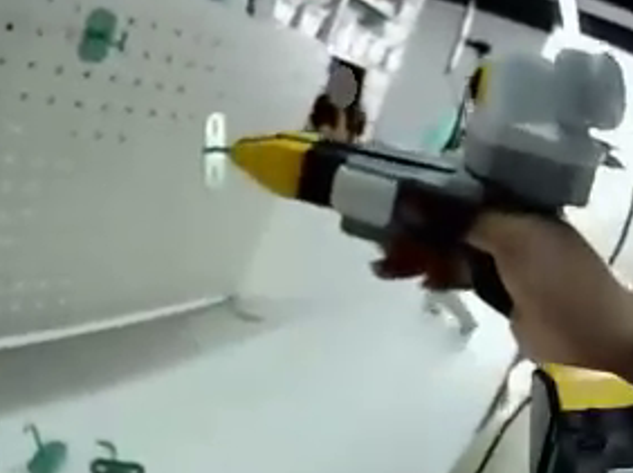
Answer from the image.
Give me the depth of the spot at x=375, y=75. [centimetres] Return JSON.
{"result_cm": 475.6}
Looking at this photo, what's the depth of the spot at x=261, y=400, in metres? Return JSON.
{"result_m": 0.510}
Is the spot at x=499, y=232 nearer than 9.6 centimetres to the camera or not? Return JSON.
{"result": false}
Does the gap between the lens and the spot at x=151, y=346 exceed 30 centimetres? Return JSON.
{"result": true}
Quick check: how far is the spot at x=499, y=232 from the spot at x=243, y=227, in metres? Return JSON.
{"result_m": 0.452}
